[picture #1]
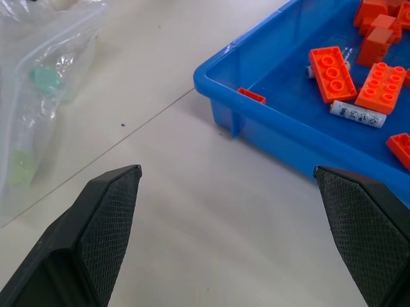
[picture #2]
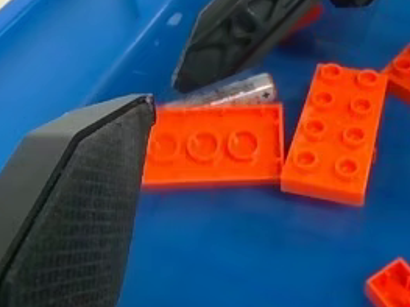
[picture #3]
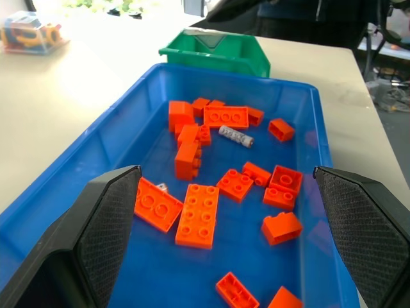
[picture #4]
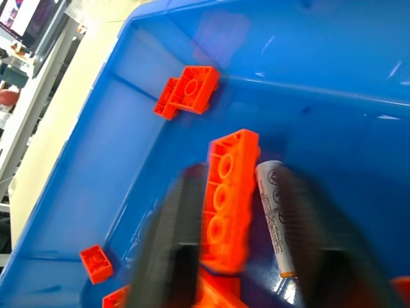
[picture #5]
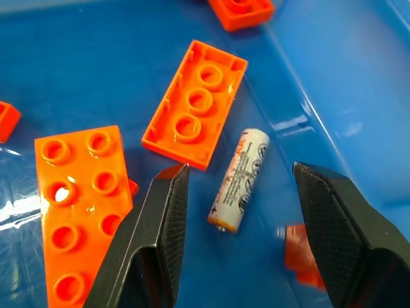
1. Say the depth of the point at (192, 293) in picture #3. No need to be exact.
approx. 19 cm
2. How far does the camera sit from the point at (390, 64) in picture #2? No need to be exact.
approx. 26 cm
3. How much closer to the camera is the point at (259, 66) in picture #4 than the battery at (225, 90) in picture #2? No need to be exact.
10 cm
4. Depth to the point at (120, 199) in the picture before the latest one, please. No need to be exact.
approx. 22 cm
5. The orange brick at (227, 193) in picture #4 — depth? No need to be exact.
approx. 11 cm
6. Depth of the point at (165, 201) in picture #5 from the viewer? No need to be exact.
approx. 7 cm
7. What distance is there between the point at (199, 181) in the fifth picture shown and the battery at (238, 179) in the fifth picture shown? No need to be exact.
approx. 2 cm
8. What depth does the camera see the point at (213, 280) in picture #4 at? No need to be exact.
approx. 11 cm
